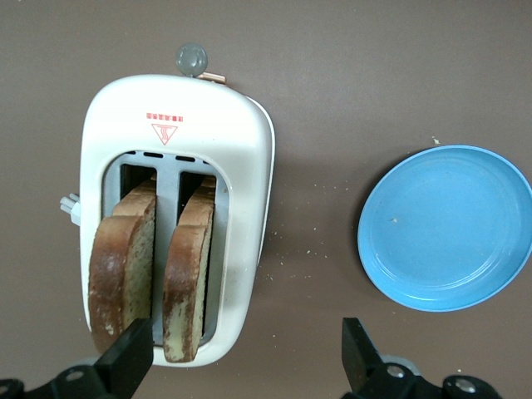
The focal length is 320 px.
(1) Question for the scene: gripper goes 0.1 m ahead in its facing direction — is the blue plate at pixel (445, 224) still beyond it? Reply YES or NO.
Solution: YES
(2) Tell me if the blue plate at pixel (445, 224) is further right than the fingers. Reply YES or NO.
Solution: YES
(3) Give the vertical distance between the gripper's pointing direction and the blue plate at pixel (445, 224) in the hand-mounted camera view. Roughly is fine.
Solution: Up by 0.02 m
